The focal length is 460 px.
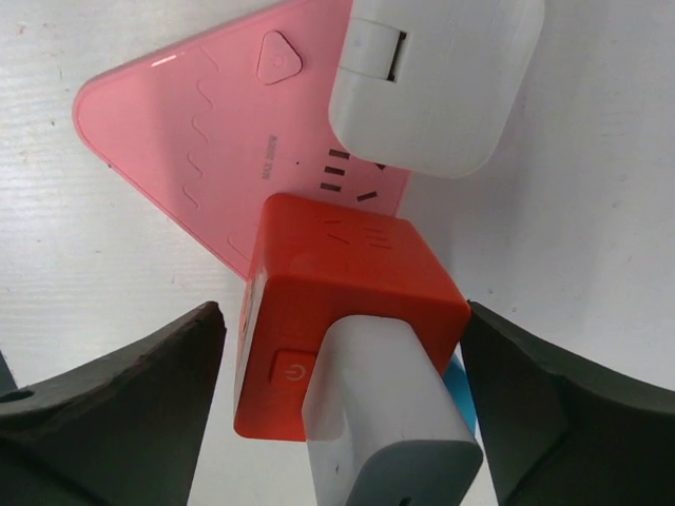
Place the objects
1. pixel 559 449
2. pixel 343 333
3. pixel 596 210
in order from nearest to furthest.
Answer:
1. pixel 559 449
2. pixel 343 333
3. pixel 596 210

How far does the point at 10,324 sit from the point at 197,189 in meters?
0.160

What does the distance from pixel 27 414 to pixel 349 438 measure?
57 mm

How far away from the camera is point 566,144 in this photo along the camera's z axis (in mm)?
189

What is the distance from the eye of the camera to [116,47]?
0.182 m

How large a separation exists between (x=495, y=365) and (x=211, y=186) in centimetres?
10.8

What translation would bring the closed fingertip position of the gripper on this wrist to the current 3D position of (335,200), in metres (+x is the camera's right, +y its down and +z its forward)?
(-0.002, -0.038, 0.017)

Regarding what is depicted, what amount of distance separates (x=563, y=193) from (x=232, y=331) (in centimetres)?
17.1

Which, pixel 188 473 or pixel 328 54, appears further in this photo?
pixel 328 54

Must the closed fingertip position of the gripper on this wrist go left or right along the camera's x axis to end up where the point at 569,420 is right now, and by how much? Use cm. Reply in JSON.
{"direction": "right", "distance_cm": 3.8}

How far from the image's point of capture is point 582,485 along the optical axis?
73 mm

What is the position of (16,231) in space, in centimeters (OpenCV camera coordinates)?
(-15.3, -1.0, 21.8)

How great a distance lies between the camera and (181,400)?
0.113m

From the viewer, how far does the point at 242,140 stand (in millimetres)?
153

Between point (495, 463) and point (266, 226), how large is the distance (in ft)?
0.299

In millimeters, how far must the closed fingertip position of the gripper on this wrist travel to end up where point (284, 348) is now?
32

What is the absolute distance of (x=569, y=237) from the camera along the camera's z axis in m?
0.205

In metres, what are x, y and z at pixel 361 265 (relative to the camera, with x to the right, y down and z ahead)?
(0.007, 0.003, 0.127)

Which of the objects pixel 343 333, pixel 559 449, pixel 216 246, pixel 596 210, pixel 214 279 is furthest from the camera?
pixel 214 279

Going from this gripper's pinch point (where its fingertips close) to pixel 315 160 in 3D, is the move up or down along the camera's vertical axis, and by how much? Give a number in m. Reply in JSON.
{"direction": "up", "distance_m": 0.051}

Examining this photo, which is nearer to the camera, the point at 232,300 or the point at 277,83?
the point at 277,83

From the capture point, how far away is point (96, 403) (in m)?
0.075

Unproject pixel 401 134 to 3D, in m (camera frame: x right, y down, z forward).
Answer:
(0.020, -0.037, 0.143)

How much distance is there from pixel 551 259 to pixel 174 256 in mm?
178

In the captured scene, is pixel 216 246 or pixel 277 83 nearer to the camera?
pixel 277 83

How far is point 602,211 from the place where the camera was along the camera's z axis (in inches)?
7.85

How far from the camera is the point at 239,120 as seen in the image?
150 mm
